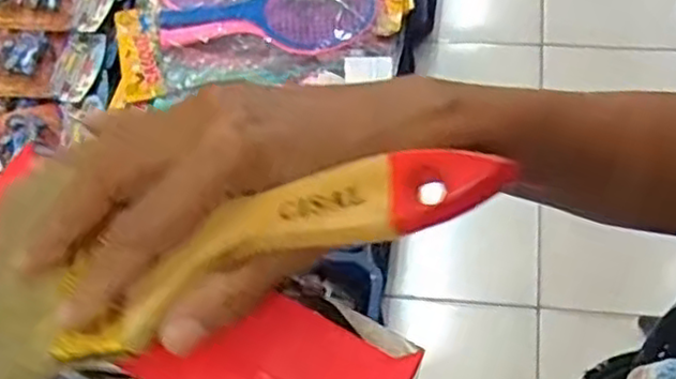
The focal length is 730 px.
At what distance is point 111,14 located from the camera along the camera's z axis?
4.393 ft

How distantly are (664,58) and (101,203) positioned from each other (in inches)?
62.06

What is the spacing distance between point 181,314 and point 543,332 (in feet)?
3.98

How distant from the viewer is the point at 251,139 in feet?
0.75

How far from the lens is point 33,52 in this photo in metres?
1.26

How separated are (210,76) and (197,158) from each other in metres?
1.03

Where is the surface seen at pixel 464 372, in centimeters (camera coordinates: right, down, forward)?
(24.5, 35.4, 139.5)

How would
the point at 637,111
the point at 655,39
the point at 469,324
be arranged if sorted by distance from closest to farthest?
the point at 637,111
the point at 469,324
the point at 655,39

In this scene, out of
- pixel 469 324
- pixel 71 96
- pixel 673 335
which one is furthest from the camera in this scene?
pixel 469 324

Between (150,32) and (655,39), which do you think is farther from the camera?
(655,39)

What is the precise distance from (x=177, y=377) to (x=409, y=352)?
3.25 inches

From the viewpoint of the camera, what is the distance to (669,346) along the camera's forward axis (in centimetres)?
26.2

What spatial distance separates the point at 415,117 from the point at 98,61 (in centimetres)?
117.1

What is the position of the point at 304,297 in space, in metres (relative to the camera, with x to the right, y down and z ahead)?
(-0.012, 0.040, 0.272)

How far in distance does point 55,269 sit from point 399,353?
124mm

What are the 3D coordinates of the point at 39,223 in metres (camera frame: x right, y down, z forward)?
(-0.102, 0.012, 0.253)

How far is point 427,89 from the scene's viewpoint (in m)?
0.27

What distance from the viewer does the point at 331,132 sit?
0.798ft

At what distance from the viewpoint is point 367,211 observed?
214 mm

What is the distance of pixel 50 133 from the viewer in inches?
47.86

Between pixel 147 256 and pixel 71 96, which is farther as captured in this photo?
pixel 71 96

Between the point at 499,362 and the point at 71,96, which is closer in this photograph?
the point at 71,96

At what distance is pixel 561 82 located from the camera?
66.52 inches
